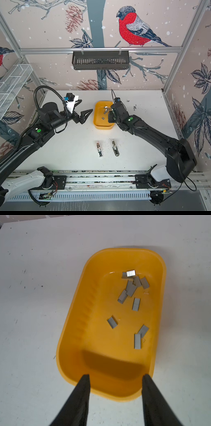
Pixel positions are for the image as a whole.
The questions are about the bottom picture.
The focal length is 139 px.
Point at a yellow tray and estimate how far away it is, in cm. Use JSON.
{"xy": [87, 313], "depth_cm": 30.6}
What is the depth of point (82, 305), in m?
0.29
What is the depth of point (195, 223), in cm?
33.6
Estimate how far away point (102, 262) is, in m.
0.31
